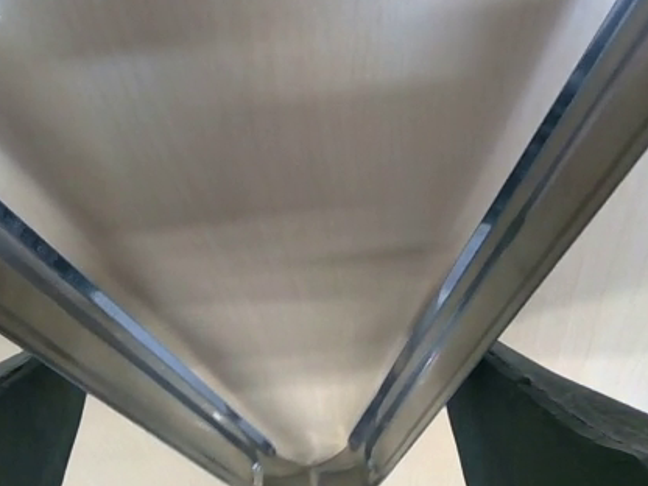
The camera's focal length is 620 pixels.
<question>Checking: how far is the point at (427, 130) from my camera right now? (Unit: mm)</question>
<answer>Maybe 106 mm.</answer>
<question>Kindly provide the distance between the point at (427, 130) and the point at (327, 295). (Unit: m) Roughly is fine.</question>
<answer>They're about 0.05 m apart.</answer>
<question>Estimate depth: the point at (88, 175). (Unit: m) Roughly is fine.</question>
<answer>0.11 m, roughly.</answer>
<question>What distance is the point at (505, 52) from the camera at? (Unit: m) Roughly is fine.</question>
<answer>The point at (505, 52) sits about 0.10 m away.</answer>
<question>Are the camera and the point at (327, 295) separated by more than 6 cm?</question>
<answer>Yes</answer>
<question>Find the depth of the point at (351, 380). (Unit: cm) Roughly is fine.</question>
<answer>16 cm.</answer>
